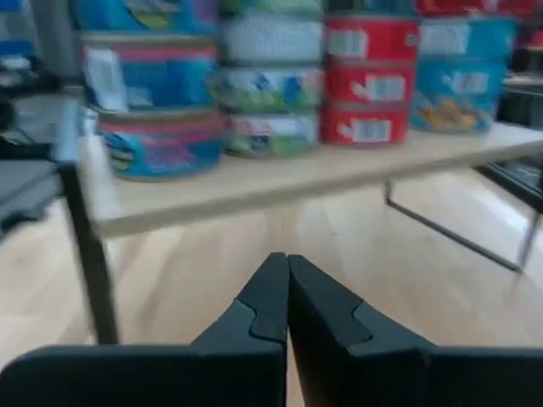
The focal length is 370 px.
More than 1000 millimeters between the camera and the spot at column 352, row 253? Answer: no
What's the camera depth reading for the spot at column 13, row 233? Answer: roughly 462 millimeters
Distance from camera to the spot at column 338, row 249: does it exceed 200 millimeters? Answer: yes
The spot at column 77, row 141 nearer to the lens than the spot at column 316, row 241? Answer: yes
